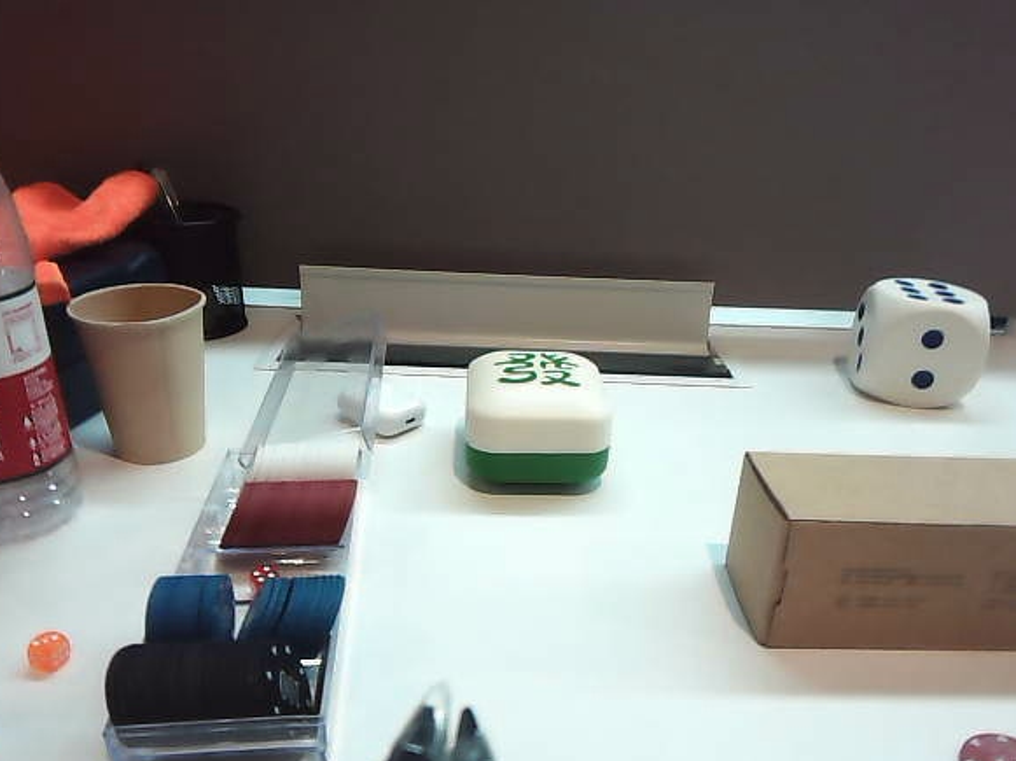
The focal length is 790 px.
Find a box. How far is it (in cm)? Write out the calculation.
Position in the image: (857, 550)
Opposite edges: (894, 648), (897, 457)
Span in pixels = √((897 − 894)² + (648 − 457)²) = 191 px
True span ≈ 9.0 cm
Depth = focal length × true span / span in pixels = 790 × 9.0 / 191 = 37.2 cm
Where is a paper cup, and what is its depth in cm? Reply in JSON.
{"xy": [139, 328], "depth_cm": 43.8}
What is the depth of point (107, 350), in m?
0.444
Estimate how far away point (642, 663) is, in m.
0.348
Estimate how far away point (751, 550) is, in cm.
37.6
